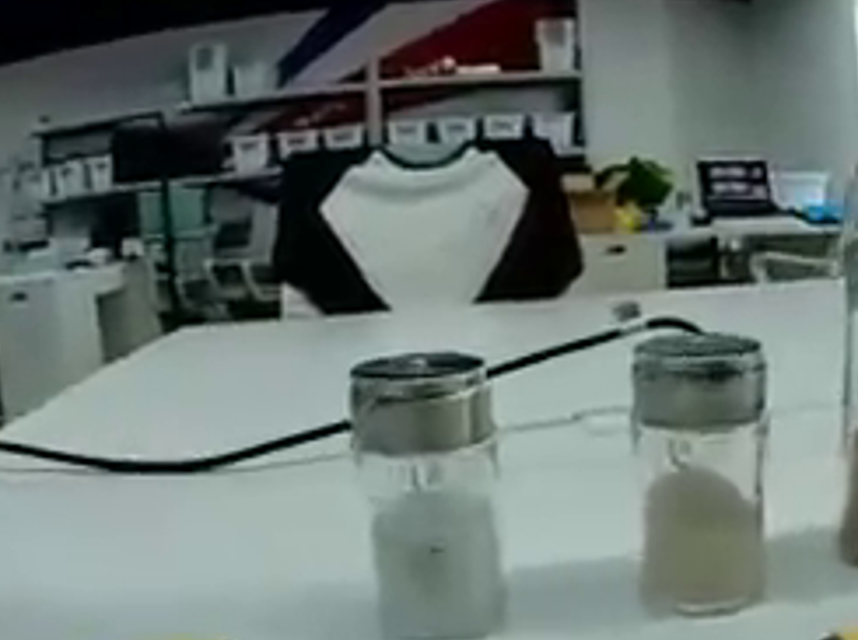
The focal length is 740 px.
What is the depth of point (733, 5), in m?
4.982
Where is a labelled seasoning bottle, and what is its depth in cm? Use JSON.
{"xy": [425, 445], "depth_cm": 21.2}
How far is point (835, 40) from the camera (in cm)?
397.5
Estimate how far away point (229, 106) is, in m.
4.697
